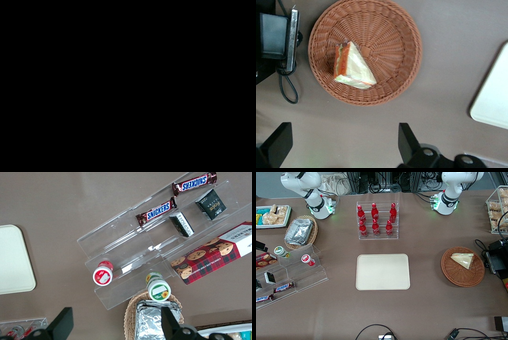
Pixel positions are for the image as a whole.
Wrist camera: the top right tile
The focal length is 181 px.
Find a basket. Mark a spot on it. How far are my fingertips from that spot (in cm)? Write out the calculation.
Where the fingertips would meet: pixel (346, 124), depth ≈ 16.3 cm
Basket: pixel (396, 36), depth ≈ 48.8 cm
Ahead = object depth - fingertip depth = 48.8 - 16.3 = 32.5 cm
Right of the fingertips ≈ 11.0 cm
Down from the fingertips ≈ -13.4 cm
Total distance = √(ahead² + right² + down²) = √(32.5² + 11.0² + (-13.4)²) = 36.8 cm
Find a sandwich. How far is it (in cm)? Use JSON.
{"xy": [354, 67], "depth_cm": 43.8}
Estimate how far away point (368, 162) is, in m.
0.639
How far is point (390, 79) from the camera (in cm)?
52.3
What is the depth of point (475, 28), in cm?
49.1
